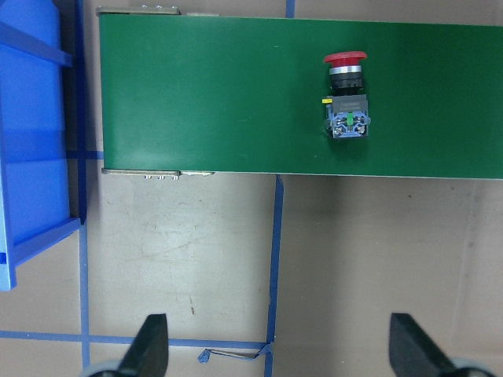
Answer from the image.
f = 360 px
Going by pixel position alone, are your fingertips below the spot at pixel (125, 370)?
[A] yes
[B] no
B
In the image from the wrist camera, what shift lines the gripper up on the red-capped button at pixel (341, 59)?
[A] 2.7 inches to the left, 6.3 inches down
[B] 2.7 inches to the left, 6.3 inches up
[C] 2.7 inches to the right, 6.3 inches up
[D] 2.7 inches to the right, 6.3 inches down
C
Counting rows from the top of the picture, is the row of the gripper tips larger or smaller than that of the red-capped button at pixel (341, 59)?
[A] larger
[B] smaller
A
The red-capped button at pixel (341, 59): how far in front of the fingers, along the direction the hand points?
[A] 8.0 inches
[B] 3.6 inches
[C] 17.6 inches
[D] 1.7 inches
A
